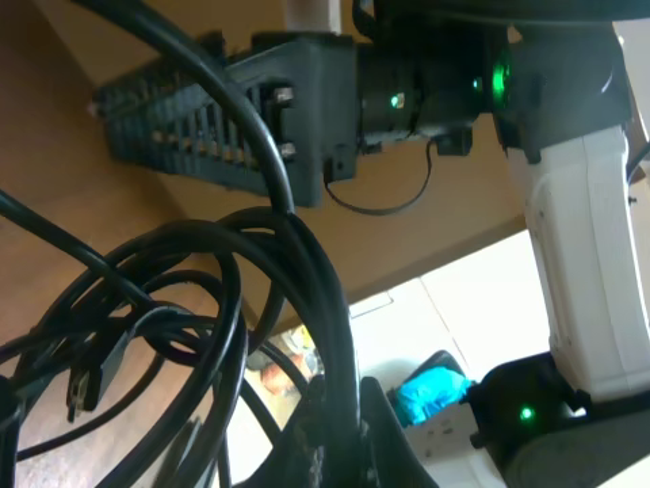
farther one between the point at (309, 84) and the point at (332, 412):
the point at (309, 84)
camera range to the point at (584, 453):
11.3 inches
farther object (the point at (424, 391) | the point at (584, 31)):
the point at (424, 391)
